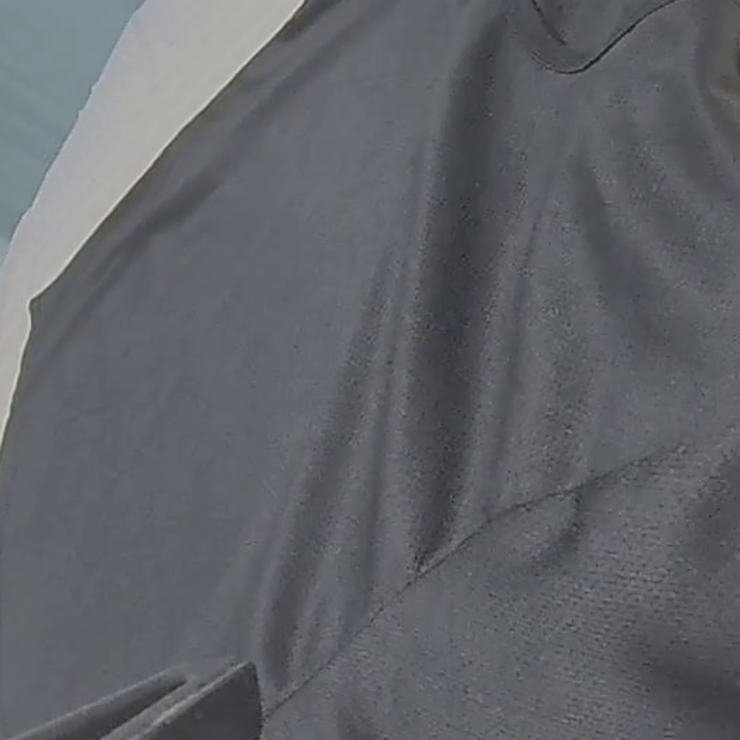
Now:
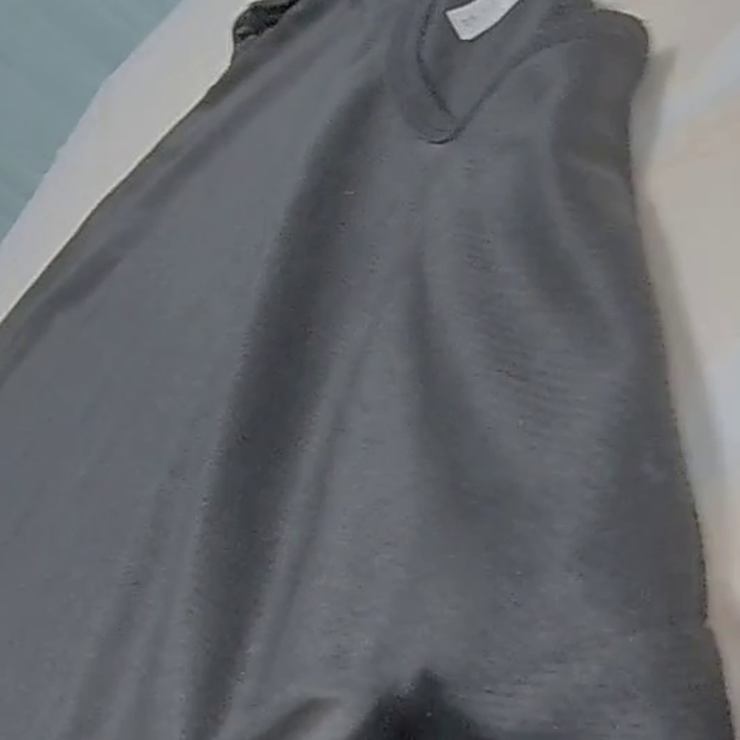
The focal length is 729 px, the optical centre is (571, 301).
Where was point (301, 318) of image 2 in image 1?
[455, 222]
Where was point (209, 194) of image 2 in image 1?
[316, 122]
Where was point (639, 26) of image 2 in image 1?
out of view
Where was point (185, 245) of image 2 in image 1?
[300, 168]
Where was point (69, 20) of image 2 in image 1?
out of view
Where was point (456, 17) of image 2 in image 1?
out of view
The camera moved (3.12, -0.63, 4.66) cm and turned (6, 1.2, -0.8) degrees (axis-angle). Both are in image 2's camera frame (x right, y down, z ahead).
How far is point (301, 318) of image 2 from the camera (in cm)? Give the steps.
Same point in image 1: (455, 222)
Lens distortion: too large to triangulate
Estimated depth ≈ 19.5 cm
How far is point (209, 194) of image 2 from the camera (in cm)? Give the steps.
Same point in image 1: (316, 122)
Lens distortion: too large to triangulate
Estimated depth ≈ 31.9 cm
